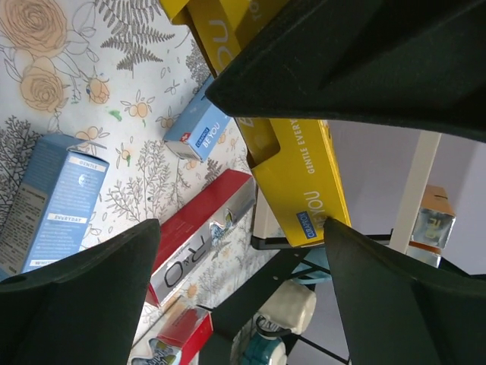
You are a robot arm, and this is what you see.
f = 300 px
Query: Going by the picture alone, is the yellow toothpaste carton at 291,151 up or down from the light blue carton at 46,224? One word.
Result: Up.
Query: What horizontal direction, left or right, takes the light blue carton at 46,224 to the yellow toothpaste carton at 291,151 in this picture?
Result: Right.
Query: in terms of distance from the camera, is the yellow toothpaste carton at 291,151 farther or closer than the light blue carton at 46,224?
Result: Closer.
